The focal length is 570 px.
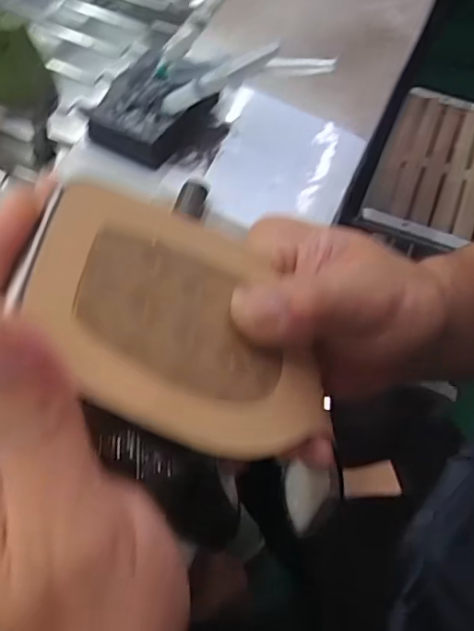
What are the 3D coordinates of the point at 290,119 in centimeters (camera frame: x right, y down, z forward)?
(5.3, -19.8, 58.4)

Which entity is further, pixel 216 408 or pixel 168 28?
pixel 168 28

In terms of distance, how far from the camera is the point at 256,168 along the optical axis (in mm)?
579

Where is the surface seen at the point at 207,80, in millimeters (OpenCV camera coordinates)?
(-26, -194, 470)

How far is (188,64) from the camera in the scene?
1.784 ft

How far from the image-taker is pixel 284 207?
1.955ft

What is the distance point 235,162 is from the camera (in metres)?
0.57

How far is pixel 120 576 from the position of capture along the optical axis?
0.428ft

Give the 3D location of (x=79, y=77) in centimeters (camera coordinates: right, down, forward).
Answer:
(-19.4, -29.2, 68.4)

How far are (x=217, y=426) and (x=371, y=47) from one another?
2.102 feet

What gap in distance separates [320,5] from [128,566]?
743 mm

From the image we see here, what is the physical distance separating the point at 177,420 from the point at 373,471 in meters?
0.18

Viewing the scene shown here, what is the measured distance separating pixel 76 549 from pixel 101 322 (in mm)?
60

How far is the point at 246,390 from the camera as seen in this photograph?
19.0 cm

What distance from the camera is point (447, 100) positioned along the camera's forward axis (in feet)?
3.68

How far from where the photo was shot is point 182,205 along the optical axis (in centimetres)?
49.2

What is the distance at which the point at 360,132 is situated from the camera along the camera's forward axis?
608mm

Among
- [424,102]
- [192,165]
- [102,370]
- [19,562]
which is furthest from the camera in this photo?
[424,102]

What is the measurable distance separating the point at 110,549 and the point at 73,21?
0.78 metres

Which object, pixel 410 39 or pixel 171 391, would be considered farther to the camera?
pixel 410 39

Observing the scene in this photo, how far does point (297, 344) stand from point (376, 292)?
40 millimetres

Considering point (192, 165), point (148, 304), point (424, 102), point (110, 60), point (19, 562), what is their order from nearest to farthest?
point (19, 562), point (148, 304), point (192, 165), point (110, 60), point (424, 102)

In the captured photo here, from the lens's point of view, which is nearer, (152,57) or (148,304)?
(148,304)
